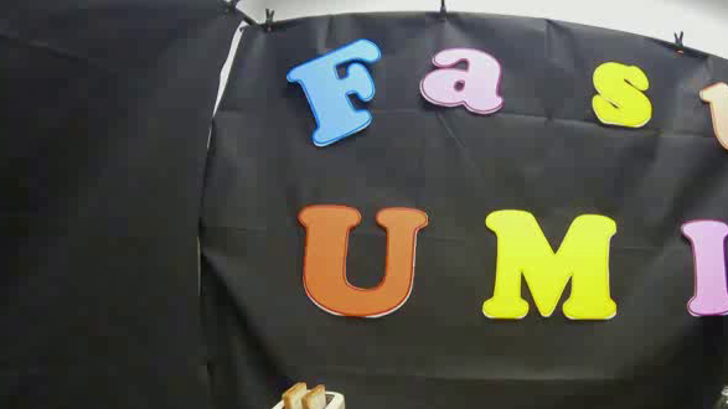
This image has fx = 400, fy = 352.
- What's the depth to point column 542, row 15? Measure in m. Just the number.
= 0.965
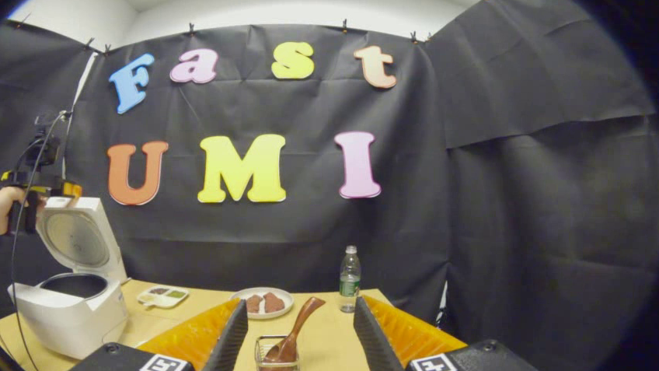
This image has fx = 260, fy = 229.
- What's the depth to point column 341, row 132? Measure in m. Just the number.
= 1.011
